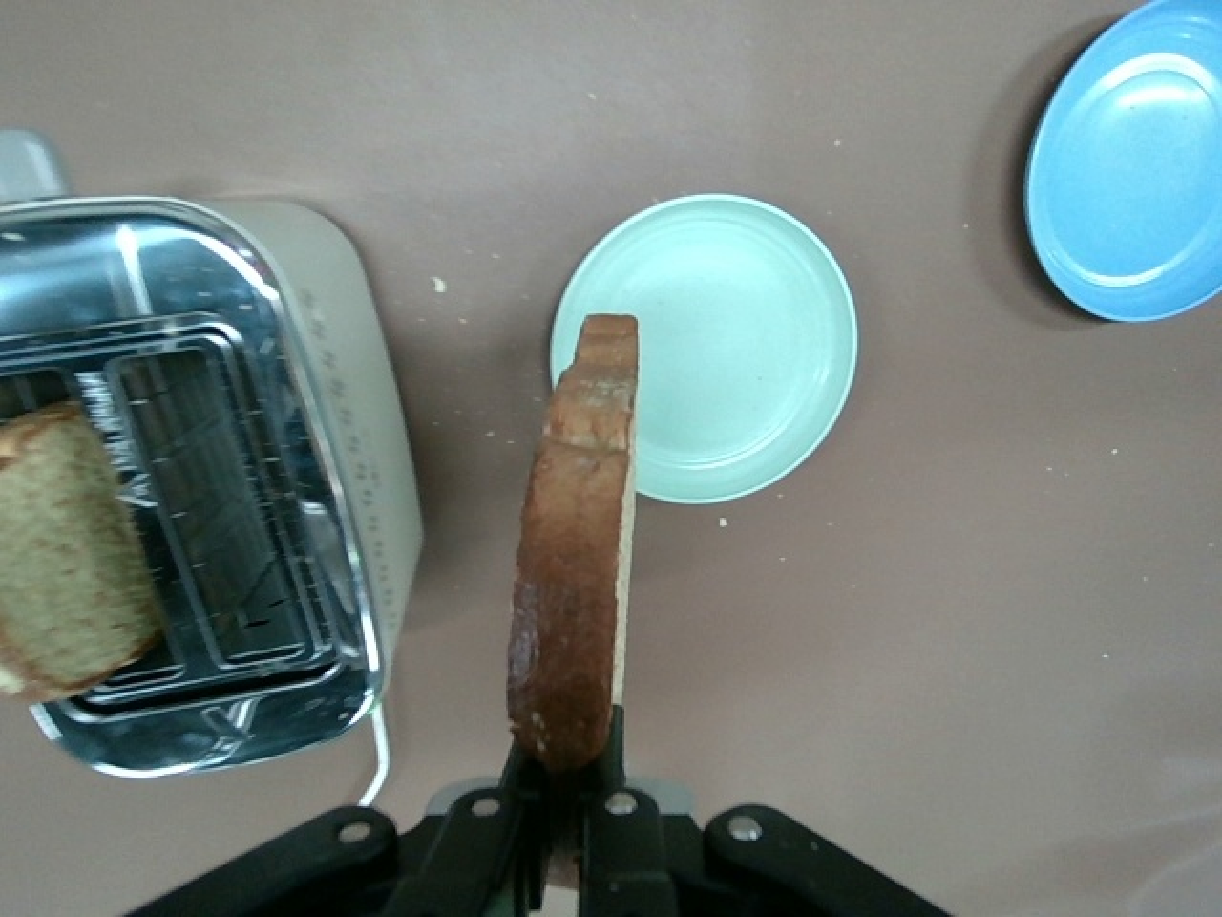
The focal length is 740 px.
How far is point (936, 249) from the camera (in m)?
0.495
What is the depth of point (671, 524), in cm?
53.4
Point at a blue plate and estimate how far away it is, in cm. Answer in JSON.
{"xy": [1127, 153], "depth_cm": 47.9}
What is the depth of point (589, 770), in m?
0.130
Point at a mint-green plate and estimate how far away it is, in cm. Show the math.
Location: (739, 300)
Opposite edges: (620, 224), (803, 460)
Span in pixels = sqrt((803 - 620)^2 + (460 - 224)^2) = 299 px
Actual span: about 19.9 cm
Depth = focal length * actual span / span in pixels = 740 * 19.9 / 299 = 49.3 cm
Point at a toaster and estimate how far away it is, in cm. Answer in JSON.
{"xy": [210, 329], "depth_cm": 27.7}
